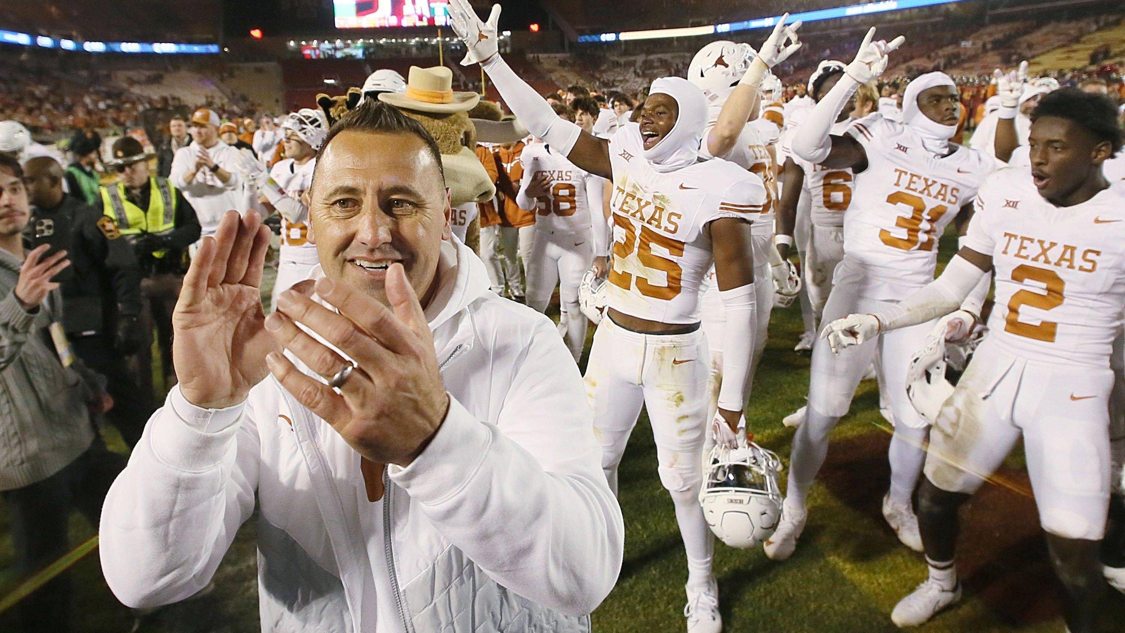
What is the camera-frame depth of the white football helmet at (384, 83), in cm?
212.8
